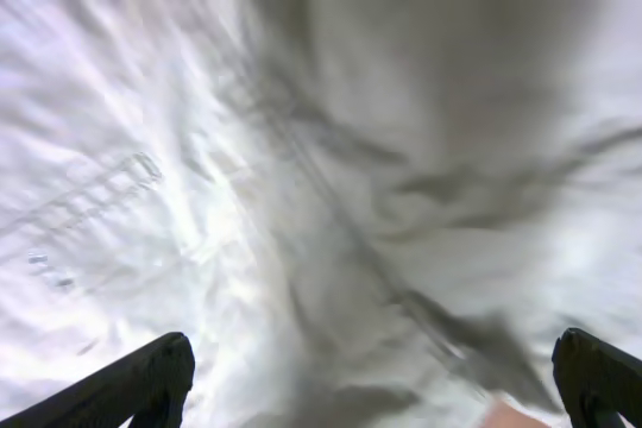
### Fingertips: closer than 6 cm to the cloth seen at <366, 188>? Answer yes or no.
No.

